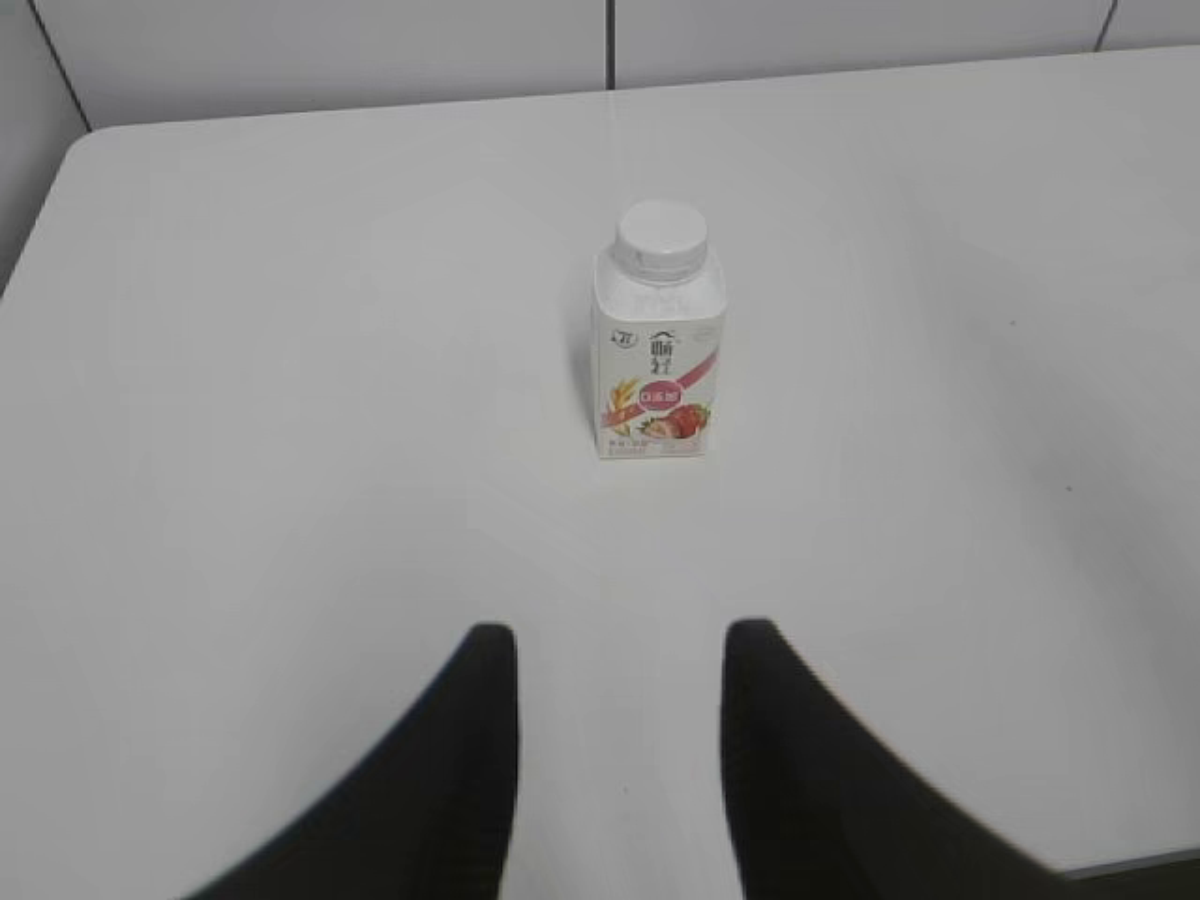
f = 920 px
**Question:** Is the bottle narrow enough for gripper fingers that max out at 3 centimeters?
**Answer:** no

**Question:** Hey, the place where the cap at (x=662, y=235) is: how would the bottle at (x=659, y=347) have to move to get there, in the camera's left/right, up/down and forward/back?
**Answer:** 0.0 centimeters right, 4.3 centimeters up, 2.2 centimeters back

